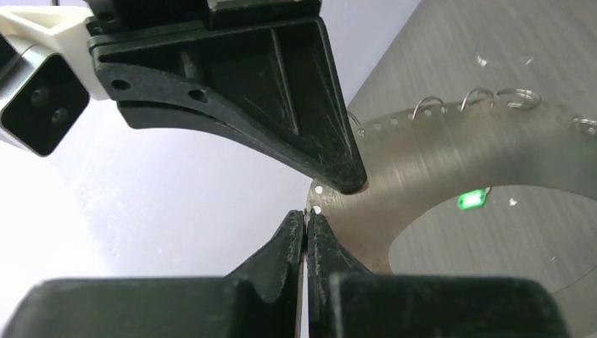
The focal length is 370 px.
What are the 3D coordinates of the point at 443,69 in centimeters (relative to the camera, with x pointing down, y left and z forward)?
(-17.2, -25.3, 63.1)

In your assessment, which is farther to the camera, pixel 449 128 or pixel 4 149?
pixel 4 149

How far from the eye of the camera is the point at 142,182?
0.866 meters

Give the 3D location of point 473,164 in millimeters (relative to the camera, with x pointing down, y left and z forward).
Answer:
(-2, -86, 177)

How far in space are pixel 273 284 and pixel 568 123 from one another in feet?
0.601

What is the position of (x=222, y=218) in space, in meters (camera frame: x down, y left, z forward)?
(0.122, 0.183, 0.891)

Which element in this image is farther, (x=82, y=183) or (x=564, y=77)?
(x=82, y=183)

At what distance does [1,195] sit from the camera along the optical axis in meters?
0.742

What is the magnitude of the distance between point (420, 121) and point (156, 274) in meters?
0.721

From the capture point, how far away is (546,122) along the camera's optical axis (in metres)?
0.182

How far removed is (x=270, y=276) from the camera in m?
0.082

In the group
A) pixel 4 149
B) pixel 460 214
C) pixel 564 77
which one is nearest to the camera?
pixel 564 77

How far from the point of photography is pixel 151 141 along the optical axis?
3.057 feet

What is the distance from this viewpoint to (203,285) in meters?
0.034

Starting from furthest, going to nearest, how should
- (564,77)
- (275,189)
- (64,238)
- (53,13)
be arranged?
(275,189)
(64,238)
(564,77)
(53,13)

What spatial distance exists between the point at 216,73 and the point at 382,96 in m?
0.701

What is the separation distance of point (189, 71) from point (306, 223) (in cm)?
8.3

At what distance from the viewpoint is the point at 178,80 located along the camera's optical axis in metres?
0.153

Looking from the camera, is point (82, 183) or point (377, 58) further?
point (377, 58)

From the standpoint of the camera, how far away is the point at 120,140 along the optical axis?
903mm

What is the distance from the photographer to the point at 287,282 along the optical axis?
7.7cm

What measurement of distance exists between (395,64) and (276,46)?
699 millimetres

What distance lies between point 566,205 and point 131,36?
0.421 metres
